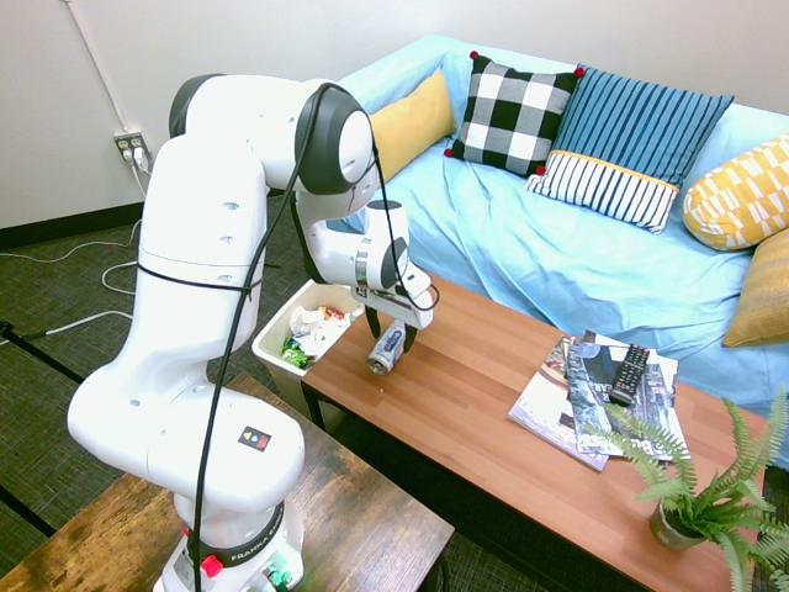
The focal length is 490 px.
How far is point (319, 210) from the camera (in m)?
0.71
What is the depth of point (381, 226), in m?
0.88
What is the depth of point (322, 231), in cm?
80.4
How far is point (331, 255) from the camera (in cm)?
86.2
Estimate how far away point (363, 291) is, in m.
1.07
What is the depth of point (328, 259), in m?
0.86
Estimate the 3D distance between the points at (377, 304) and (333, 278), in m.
0.20
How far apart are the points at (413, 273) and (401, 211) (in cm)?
13.8
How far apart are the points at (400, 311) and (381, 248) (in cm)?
20.8
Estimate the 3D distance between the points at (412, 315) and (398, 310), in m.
0.04
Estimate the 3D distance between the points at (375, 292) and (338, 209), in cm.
38.2
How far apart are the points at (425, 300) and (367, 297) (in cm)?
14.9
